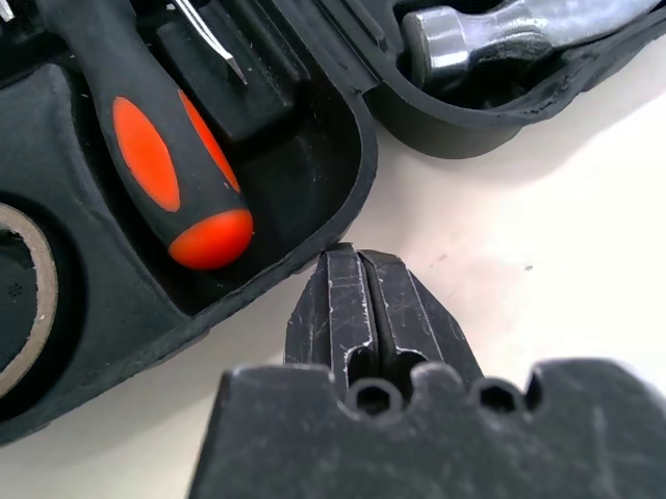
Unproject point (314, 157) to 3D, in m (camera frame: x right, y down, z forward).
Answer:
(-0.005, -0.027, 0.126)

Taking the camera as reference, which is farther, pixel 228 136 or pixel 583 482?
pixel 228 136

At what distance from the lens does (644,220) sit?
0.13m

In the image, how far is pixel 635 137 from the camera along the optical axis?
13.4cm

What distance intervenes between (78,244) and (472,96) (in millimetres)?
114

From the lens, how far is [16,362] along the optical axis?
90 mm

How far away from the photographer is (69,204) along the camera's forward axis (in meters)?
0.10

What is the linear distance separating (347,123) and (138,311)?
70 mm

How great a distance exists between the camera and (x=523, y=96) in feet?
0.37

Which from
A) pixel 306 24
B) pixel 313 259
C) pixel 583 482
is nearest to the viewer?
pixel 583 482

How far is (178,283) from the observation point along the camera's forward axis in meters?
0.10

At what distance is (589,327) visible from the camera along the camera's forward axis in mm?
118

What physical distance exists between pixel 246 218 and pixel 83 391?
0.167ft

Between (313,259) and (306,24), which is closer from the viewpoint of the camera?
(313,259)

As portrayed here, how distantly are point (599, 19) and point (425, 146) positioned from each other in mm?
57

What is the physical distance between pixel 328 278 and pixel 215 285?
0.04 m

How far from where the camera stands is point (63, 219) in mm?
102

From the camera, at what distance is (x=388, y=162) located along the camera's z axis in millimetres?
131

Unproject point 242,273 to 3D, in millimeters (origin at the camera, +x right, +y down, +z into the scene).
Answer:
(-24, 8, 115)

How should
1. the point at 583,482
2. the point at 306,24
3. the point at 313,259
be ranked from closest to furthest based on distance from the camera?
the point at 583,482
the point at 313,259
the point at 306,24

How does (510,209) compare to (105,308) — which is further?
(510,209)

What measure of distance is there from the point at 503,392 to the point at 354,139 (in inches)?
2.80

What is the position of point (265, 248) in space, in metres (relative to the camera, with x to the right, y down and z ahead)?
(-0.019, 0.001, 0.120)
